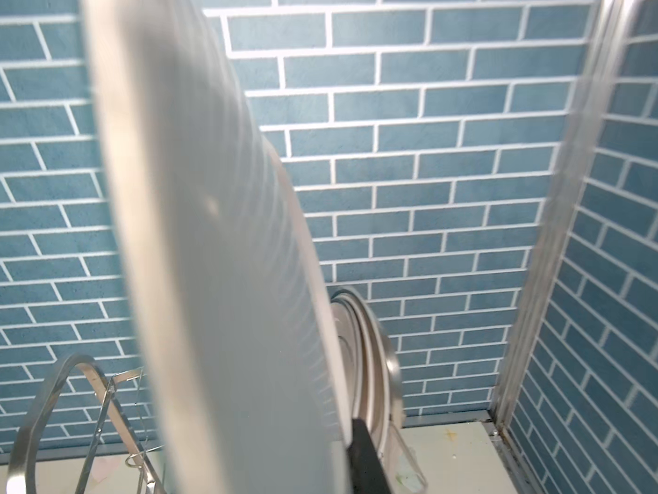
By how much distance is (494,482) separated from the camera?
1.953 ft

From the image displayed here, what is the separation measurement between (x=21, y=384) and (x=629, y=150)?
1.06m

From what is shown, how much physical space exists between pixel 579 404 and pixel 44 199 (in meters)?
0.88

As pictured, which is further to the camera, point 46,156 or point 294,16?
point 46,156

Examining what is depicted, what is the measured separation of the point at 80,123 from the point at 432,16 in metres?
0.48

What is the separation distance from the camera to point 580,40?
427mm

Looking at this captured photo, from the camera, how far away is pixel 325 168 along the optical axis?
0.48 m

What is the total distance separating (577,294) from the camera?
50.4 cm

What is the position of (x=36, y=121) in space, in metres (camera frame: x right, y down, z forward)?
(-0.389, -0.155, 0.419)

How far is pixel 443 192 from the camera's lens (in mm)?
507

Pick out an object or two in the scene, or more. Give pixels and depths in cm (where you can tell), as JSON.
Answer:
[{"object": "raised plate", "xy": [214, 253]}, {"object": "blue brick wall", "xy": [457, 155], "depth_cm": 48.3}]

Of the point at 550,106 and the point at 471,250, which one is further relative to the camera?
the point at 471,250

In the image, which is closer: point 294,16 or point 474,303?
point 294,16

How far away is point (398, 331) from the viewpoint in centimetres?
62.3

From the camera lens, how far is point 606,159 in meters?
0.44

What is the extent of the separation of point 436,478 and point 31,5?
0.91 m

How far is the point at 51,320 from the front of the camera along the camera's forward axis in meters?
0.55

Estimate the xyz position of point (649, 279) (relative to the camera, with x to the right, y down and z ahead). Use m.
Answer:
(0.399, 0.038, 0.391)
